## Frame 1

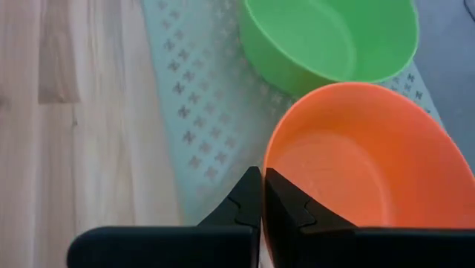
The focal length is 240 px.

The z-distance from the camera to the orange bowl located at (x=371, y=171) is 15.4 centimeters.
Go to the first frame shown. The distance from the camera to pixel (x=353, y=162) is 15.4 centimeters.
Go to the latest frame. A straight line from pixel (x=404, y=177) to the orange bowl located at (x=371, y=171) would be 1.8 centimeters long.
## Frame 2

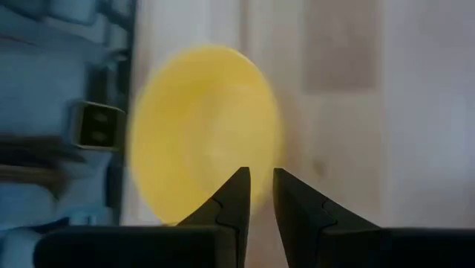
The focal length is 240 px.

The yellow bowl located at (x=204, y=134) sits 19.5 centimeters from the camera.
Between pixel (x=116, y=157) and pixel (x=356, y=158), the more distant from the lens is pixel (x=116, y=157).
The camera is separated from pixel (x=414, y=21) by 13.6 centimeters.
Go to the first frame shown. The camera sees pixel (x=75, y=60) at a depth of 27.6 centimeters.
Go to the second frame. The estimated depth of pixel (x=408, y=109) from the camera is 13.4 centimeters.
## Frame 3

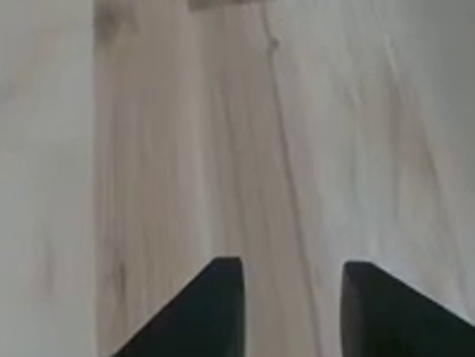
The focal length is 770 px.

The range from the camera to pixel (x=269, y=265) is 28.3 centimeters.
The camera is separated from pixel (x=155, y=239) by 29.3 centimeters.
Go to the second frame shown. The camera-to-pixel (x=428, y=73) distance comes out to 13.0 centimeters.
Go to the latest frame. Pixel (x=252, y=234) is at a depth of 29.0 centimeters.
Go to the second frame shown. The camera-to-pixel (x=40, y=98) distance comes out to 21.5 centimeters.
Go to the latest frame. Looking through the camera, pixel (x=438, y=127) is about 30.5 centimeters away.
